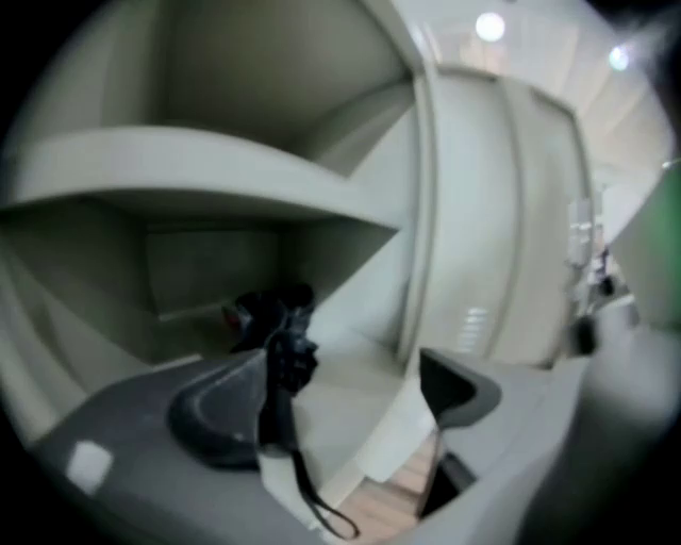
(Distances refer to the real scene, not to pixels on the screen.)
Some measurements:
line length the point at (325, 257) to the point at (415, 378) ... 25.5cm
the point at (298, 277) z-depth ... 38.5cm
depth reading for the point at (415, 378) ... 17.8cm
